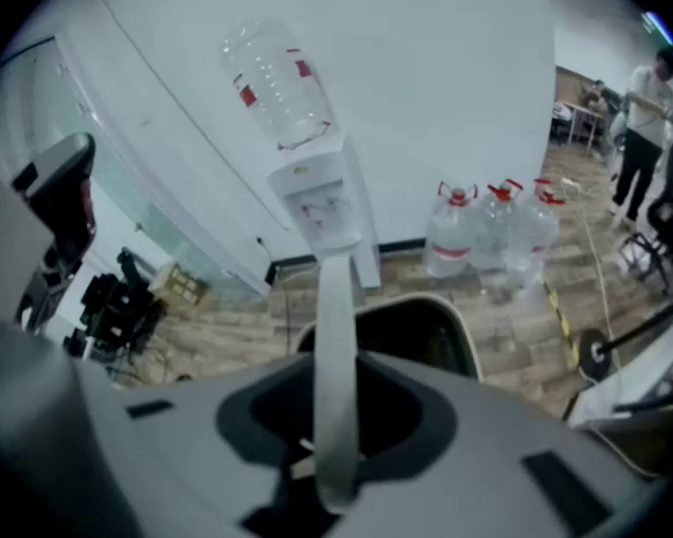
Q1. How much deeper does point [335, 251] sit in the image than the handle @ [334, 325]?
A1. approx. 69.0 cm

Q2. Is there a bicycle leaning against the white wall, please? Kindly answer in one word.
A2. No

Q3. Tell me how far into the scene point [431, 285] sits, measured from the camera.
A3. approx. 94.5 cm

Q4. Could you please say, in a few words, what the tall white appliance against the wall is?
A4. A water dispenser

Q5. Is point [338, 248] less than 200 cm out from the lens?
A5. yes

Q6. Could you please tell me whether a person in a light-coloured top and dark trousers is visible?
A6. Yes, on the right.

